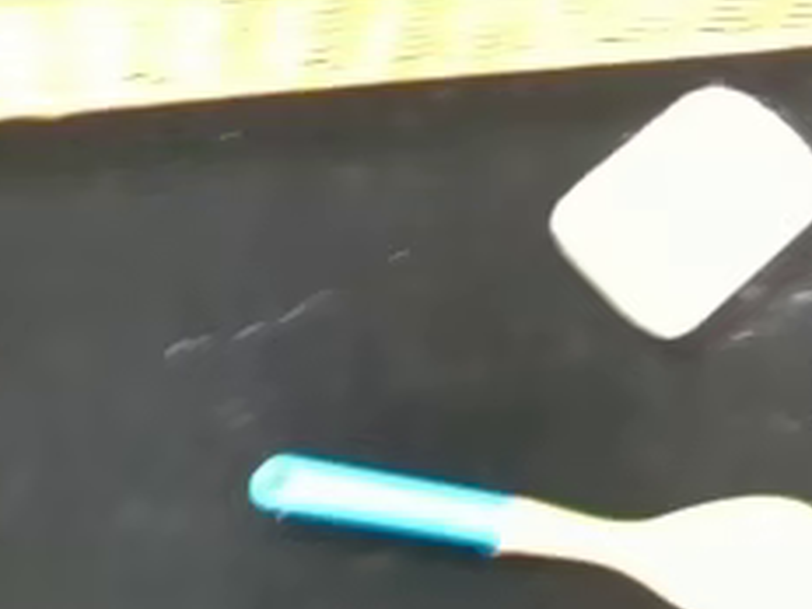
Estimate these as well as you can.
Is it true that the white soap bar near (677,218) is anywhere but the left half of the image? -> yes
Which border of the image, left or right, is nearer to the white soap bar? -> right
